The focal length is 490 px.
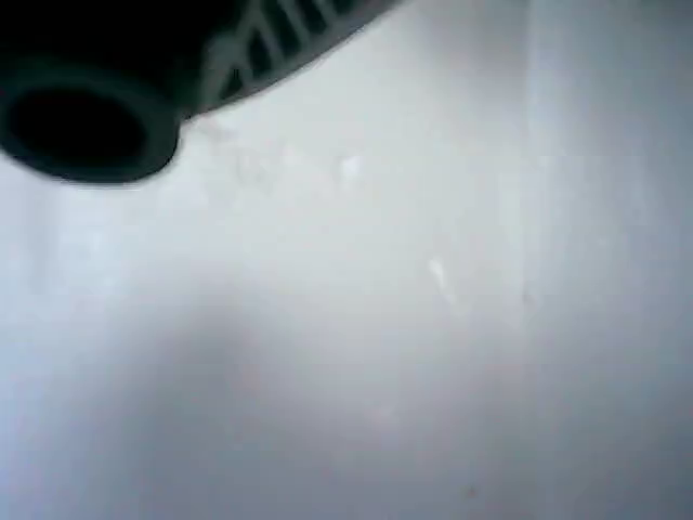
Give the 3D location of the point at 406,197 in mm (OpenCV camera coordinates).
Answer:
(18, -23, 181)

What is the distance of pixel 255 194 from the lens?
0.583 ft

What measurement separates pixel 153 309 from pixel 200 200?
0.047 metres

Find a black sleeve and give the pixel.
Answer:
(81, 126)

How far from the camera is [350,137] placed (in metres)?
0.174

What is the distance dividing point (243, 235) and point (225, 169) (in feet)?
0.081

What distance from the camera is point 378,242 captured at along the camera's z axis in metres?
0.185

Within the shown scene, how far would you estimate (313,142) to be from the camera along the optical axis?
0.570 ft

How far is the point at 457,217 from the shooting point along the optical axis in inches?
7.24

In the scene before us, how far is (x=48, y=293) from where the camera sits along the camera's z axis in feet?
0.604

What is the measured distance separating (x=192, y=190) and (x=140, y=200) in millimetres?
19

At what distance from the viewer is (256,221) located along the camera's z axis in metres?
0.181

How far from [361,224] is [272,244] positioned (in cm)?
3.4

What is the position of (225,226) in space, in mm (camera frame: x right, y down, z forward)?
(-49, -12, 181)

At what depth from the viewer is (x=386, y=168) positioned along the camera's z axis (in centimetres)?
17.7
